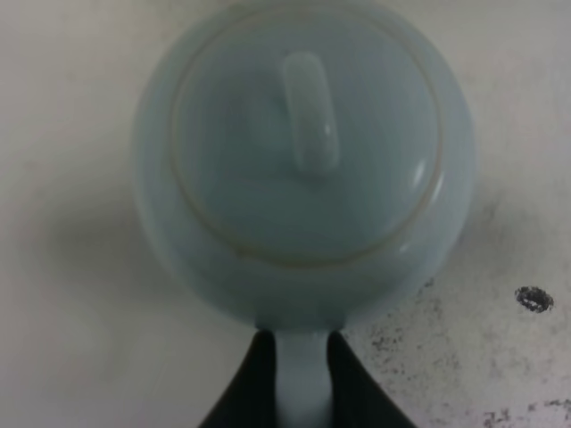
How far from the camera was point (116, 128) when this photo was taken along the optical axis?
18.1 centimetres

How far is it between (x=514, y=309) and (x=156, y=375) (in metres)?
0.115

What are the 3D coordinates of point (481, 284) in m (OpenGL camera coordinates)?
(0.061, -0.021, -0.173)

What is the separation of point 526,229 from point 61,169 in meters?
0.153

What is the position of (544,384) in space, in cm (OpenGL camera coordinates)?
(7.9, -5.2, -17.0)

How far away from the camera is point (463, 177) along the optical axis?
173 mm

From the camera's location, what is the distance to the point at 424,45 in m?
0.176

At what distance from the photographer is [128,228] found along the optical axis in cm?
17.8

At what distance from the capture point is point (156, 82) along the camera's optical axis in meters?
0.170

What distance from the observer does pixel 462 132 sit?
17.4 cm

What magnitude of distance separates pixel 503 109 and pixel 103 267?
5.51 inches

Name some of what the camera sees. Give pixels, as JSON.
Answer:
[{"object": "pale blue porcelain teapot", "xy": [303, 152]}]

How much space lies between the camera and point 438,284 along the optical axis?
174 millimetres

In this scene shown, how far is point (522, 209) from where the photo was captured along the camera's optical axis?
0.175 meters

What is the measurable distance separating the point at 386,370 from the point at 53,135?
13.3 centimetres
